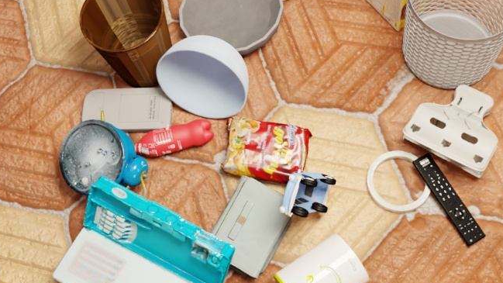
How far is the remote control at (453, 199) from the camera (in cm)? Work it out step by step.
Edge pixels: (419, 156), (476, 241)
Physical span across the view ≈ 14.8 cm
Span in pixels = √((476 − 419)² + (241 − 156)²) = 102 px
Focal length ≈ 710 px
Distance from the camera = focal length × physical span / span in pixels = 710 × 14.8 / 102 = 103.0 cm
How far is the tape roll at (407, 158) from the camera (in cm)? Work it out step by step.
Edge pixels: (368, 190), (430, 190)
Physical span across the view ≈ 9.3 cm
Span in pixels = 430 − 368 = 62 px
Distance from the camera = focal length × physical span / span in pixels = 710 × 9.3 / 62 = 106.5 cm
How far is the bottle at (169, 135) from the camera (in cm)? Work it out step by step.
Edge pixels: (135, 150), (212, 131)
Physical span across the view ≈ 12.5 cm
Span in pixels = √((212 − 135)² + (150 − 131)²) = 79 px
Distance from the camera = focal length × physical span / span in pixels = 710 × 12.5 / 79 = 112.3 cm
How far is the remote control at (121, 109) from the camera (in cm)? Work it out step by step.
Edge pixels: (81, 111), (172, 108)
Physical span across the view ≈ 15.0 cm
Span in pixels = √((172 − 81)² + (111 − 108)²) = 91 px
Distance from the camera = focal length × physical span / span in pixels = 710 × 15.0 / 91 = 117.0 cm
